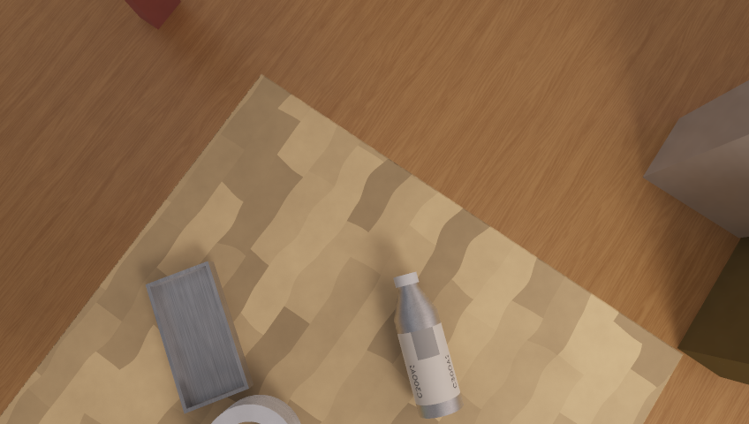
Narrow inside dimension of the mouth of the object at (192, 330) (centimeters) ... 8
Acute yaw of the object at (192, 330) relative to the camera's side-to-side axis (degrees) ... 69
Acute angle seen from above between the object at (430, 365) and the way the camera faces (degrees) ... 10
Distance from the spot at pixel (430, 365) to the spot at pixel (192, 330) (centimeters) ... 31
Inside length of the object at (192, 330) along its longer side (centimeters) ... 16
